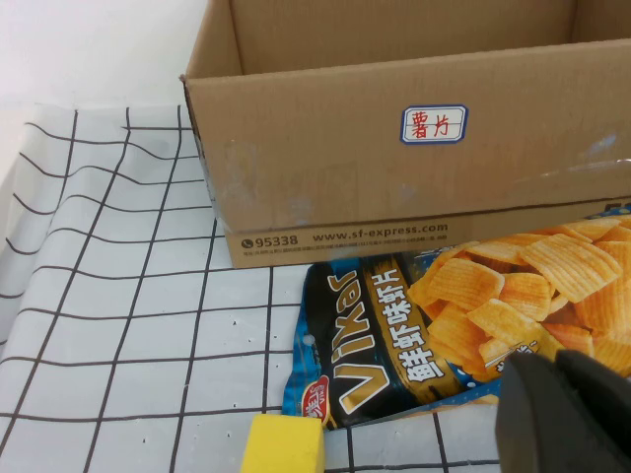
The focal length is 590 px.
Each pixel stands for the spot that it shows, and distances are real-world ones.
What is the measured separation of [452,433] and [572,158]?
0.618 feet

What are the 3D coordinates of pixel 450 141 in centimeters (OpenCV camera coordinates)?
(8.5, -6.3, 36.9)

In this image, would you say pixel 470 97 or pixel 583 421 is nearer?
pixel 583 421

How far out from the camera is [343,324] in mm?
367

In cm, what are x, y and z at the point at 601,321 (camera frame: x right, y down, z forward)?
(14.0, 3.8, 29.0)

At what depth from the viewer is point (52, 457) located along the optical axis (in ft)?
1.11

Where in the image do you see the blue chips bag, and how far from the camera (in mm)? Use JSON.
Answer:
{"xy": [444, 325], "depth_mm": 322}

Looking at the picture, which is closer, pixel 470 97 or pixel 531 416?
pixel 531 416

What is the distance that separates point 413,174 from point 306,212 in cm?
7.6

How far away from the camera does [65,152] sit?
0.56 metres

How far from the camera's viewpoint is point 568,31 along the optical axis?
0.54 meters

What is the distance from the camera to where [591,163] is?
383 mm

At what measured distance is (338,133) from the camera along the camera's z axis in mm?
362

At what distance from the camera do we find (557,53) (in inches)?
13.14

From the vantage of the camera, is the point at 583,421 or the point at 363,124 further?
the point at 363,124

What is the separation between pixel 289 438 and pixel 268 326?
108mm

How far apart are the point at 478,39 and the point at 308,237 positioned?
0.27 metres

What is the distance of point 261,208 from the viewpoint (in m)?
0.40

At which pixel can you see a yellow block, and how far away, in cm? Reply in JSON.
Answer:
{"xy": [284, 445], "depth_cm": 29.8}
